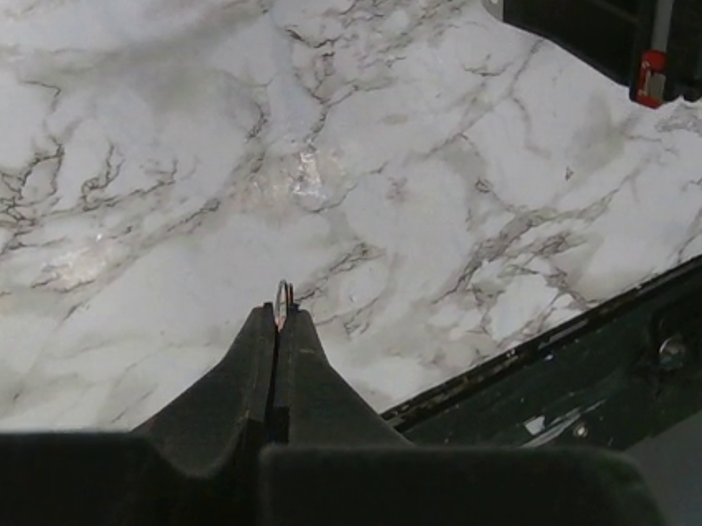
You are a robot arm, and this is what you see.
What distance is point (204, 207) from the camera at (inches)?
About 13.4 inches.
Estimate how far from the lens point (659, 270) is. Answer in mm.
About 509 millimetres.
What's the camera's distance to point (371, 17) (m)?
0.350 metres.
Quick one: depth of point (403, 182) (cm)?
Depth: 38.9 centimetres.
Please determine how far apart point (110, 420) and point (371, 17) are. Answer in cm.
26.4 centimetres
